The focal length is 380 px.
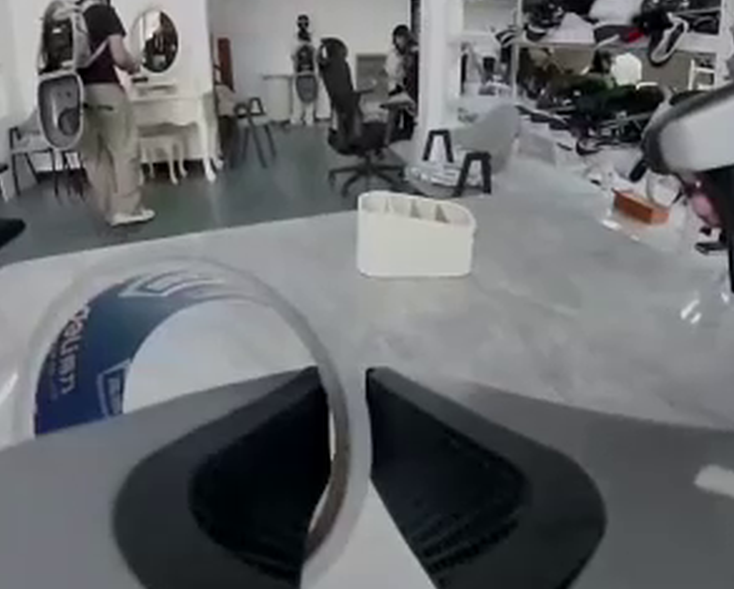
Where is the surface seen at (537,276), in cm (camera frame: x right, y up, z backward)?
(26.6, 1.9, -57.7)

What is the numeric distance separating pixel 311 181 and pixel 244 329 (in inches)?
110.44

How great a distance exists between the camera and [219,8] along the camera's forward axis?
391.8cm

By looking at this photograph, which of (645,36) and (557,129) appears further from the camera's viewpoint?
(557,129)

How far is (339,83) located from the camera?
2.372 meters

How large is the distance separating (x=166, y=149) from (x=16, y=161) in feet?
5.404

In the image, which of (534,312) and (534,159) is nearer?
(534,312)

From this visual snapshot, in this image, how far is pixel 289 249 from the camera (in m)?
0.659

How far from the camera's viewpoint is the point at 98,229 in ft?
7.574

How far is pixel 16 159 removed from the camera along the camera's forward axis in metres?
2.655

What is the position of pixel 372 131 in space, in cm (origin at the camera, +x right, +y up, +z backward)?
(4.5, 117.6, -256.9)

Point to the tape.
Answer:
[164, 349]

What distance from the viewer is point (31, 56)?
227.6cm

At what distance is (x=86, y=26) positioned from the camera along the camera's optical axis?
4.973ft

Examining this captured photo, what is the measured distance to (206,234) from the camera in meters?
0.697

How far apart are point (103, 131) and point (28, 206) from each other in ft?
4.758

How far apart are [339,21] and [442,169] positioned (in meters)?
4.125

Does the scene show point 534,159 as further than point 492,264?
Yes
